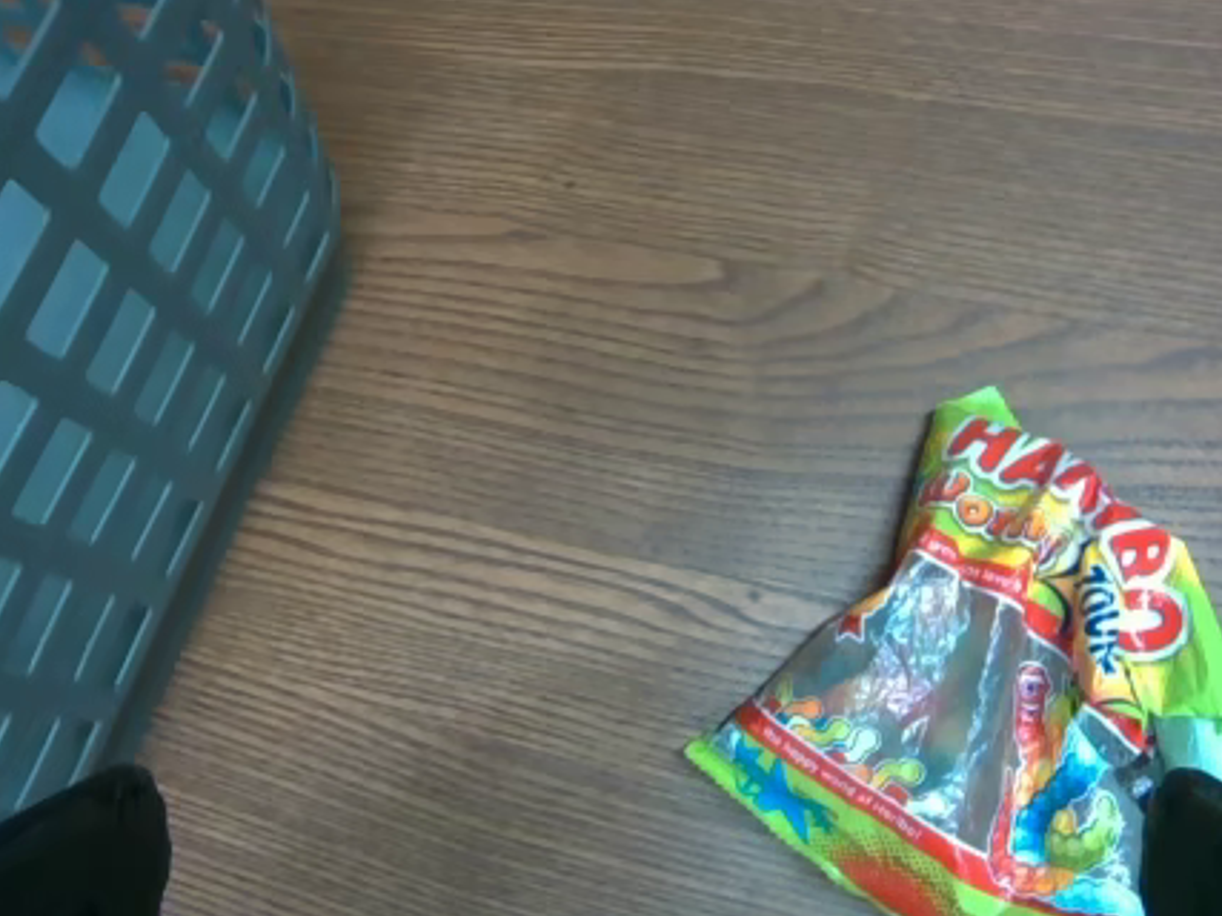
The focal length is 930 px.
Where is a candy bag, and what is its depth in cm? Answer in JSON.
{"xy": [934, 751], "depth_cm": 26.6}
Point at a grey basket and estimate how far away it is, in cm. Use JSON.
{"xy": [30, 207], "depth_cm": 19.7}
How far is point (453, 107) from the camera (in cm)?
39.7
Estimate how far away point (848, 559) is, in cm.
32.1
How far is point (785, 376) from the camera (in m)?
0.345
